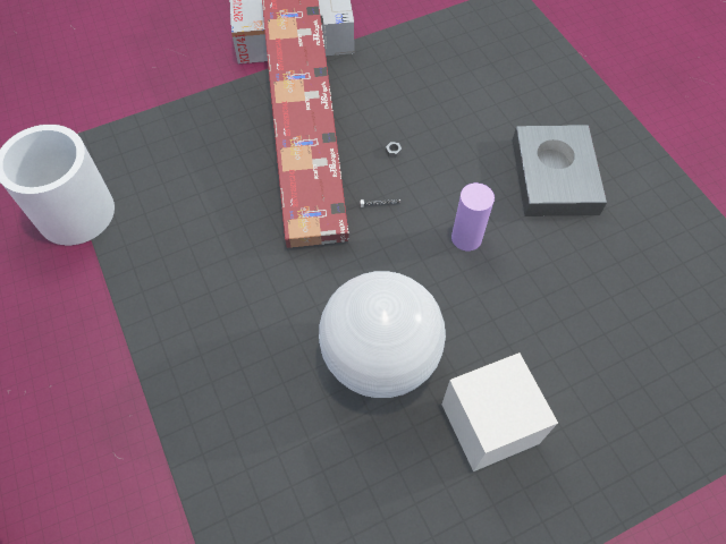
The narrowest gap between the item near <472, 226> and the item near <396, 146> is 6.9 cm.
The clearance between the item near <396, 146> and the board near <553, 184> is 8.0 cm.
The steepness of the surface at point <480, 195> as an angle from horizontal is 0°.
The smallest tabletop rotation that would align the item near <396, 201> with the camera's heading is 85°.
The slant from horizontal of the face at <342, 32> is 90°.
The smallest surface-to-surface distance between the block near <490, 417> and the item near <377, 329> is 1.1 cm.
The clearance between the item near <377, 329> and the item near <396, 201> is 7.7 cm.
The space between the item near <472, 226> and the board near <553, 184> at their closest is 3.3 cm.
